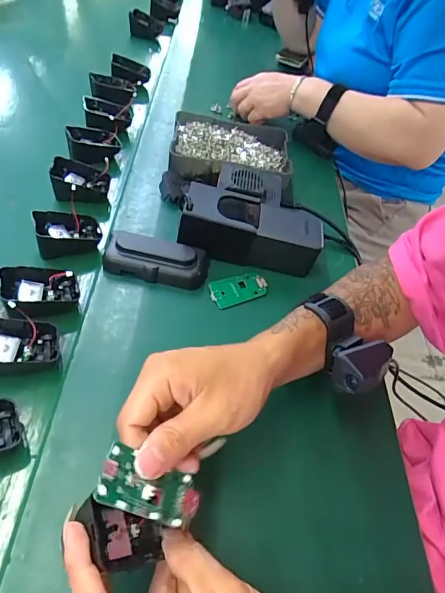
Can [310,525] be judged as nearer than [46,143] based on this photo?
Yes

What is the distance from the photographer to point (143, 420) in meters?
0.246

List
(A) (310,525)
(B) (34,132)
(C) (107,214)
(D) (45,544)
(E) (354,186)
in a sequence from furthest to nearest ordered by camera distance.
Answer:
(B) (34,132) → (E) (354,186) → (C) (107,214) → (A) (310,525) → (D) (45,544)

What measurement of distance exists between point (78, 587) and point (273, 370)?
0.166 meters

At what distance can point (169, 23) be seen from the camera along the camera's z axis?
0.914 metres

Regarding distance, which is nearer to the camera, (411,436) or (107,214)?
(411,436)

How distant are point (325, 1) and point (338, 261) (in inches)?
23.26

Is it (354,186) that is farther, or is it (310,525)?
(354,186)

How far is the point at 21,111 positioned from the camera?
3.169 ft

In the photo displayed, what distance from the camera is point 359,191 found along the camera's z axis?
29.38 inches

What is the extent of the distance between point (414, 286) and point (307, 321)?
0.121m

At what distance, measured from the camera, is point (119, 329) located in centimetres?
39.4

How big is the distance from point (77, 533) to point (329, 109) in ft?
2.032

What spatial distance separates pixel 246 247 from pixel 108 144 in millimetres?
265

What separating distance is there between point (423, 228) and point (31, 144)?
977mm

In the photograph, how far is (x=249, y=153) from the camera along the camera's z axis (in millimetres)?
559

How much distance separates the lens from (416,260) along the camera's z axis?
381mm

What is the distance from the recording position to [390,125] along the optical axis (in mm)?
599

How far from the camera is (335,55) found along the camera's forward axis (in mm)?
685

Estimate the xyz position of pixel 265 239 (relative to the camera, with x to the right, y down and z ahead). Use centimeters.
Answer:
(4.6, -6.1, 44.3)

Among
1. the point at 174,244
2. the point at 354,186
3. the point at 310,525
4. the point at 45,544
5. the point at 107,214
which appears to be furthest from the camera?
the point at 354,186

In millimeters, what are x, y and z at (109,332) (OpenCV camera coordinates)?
(-107, 34, 388)

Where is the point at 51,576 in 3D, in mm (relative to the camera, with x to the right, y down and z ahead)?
(-109, 178, 258)
